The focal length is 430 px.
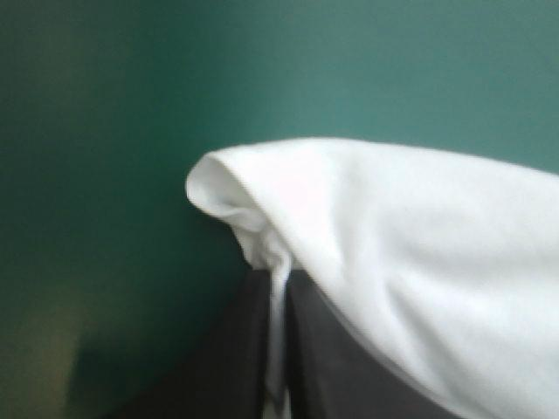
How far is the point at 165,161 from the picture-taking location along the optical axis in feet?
0.389

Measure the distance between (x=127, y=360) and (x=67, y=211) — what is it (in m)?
0.042

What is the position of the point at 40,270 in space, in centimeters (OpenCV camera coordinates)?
(-6.1, 2.1, 11.3)

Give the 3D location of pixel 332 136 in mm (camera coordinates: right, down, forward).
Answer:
(16, -15, 122)

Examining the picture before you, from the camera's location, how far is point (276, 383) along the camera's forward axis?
102 mm

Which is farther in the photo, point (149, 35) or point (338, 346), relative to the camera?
point (149, 35)

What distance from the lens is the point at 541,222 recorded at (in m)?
0.103

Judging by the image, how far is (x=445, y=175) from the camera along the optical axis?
0.106 metres

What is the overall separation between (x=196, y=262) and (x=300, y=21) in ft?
0.246

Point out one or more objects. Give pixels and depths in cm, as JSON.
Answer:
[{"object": "T-shirt", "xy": [402, 253], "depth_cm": 10.3}]

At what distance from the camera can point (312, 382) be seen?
67 millimetres

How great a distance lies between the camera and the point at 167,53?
123mm

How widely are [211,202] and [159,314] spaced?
0.108 feet

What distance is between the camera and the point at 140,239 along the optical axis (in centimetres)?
11.6

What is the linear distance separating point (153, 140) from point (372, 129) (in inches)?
2.43

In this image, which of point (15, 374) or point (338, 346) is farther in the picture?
point (15, 374)

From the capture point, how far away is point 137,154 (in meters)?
0.119
